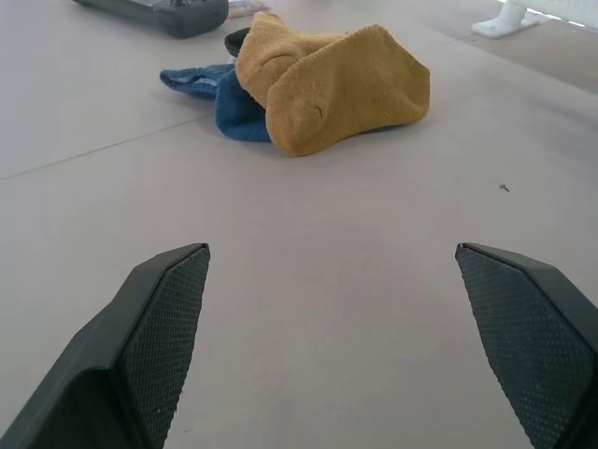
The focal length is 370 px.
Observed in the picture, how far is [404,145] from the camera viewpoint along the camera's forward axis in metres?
0.312

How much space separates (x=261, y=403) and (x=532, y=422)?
106mm

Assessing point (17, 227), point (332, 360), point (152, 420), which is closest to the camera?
point (152, 420)

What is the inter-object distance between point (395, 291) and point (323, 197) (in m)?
0.085

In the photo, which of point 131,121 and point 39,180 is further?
point 131,121

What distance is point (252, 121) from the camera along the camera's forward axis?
11.72 inches

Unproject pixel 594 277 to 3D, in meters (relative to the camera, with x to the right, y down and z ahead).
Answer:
(0.179, 0.031, 0.219)

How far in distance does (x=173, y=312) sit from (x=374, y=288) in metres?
0.142

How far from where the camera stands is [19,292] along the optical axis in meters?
0.184

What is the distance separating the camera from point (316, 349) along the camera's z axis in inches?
6.78

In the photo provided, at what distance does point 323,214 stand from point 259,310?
8.4cm

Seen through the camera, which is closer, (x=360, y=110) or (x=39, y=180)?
(x=39, y=180)

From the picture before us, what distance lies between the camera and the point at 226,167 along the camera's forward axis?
27.0 centimetres

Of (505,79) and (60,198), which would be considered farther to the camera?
(505,79)

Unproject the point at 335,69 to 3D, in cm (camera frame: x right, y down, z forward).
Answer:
(2.9, -12.0, 28.1)

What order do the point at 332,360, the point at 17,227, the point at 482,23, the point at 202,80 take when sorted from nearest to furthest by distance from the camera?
the point at 332,360, the point at 17,227, the point at 202,80, the point at 482,23

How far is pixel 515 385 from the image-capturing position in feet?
0.253

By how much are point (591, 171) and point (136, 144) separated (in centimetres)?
37.2

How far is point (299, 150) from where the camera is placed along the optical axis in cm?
28.0

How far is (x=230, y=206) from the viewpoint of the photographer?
9.50 inches

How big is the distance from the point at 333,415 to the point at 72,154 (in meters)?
0.250

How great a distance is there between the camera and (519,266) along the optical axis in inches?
3.04

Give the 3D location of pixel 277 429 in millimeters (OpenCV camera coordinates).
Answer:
(-8, 80, 144)
